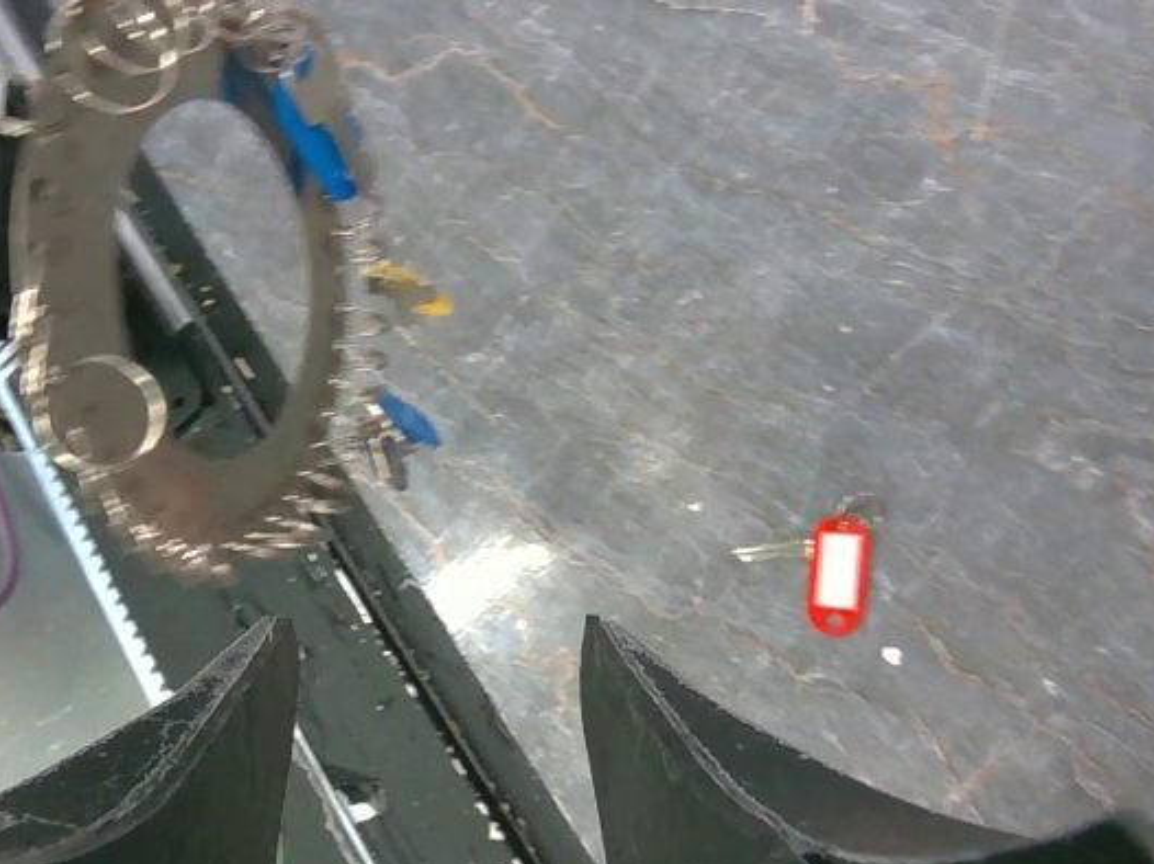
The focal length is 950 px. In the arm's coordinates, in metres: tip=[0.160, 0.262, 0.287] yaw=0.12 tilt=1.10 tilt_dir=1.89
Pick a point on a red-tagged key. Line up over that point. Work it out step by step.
Red-tagged key: pixel (836, 571)
Spot straight below the gripper: (676, 673)
Offset right in the image ≈ 0.066 m
Offset up in the image ≈ 0.040 m
Image right, in the arm's axes = (cos(yaw), sin(yaw)) = (cos(0.12), sin(0.12)) = (0.993, 0.120)
Image up, in the arm's axes = (-sin(yaw), cos(yaw)) = (-0.120, 0.993)
Move = offset right × image right + offset up × image up = 0.066 × (0.993, 0.120) + 0.040 × (-0.120, 0.993) = (0.061, 0.048) m
New position = tip + move = (0.160, 0.262) + (0.061, 0.048) = (0.221, 0.310) m
Length of the move = √(0.061² + 0.048²) = 0.078 m
Already lined up (within 0.02 m)? 0.078 ≥ 0.02, so no
